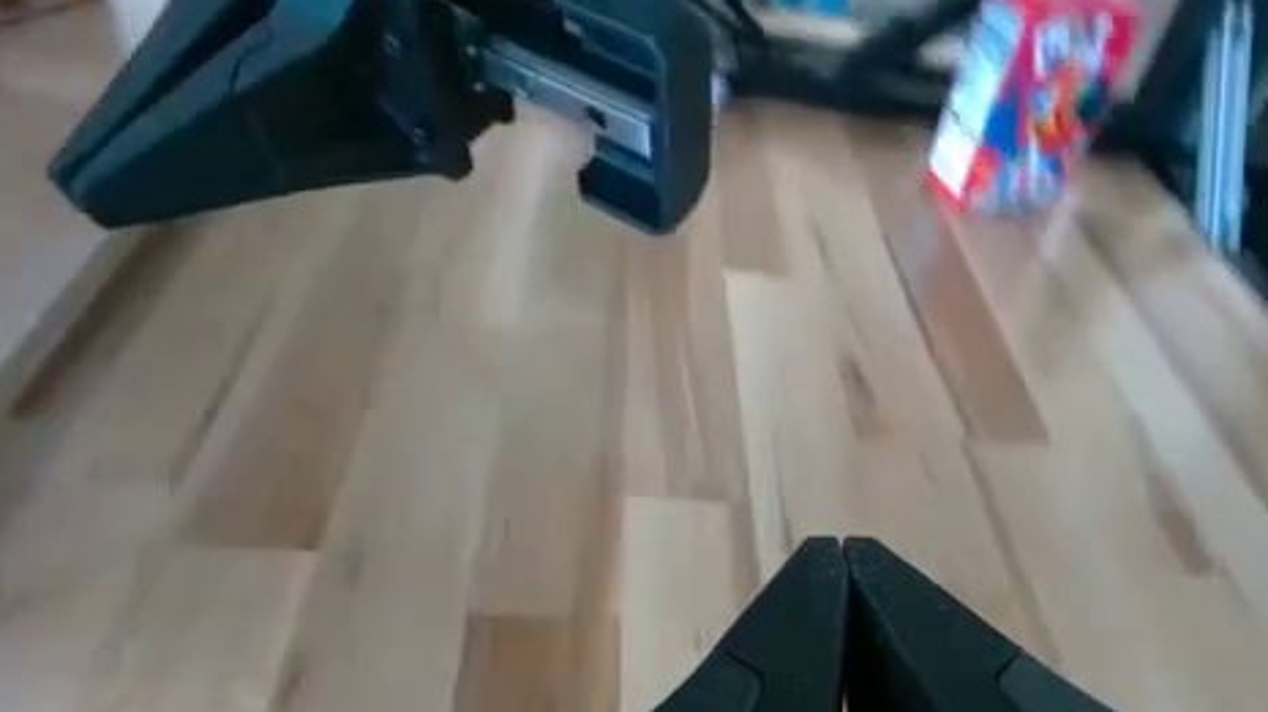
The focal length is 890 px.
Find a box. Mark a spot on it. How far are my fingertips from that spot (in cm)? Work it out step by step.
Where the fingertips would meet: pixel (851, 582), depth ≈ 11.0 cm
Box: pixel (1051, 34), depth ≈ 44.2 cm
Forward = object depth - fingertip depth = 44.2 - 11.0 = 33.2 cm
Right of the fingertips ≈ 13.2 cm
Down from the fingertips ≈ -21.7 cm
Straight-line distance = √(forward² + right² + down²) = √(33.2² + 13.2² + (-21.7)²) = 41.8 cm
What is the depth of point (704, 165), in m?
0.213
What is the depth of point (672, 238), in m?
0.421
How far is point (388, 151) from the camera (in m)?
0.216
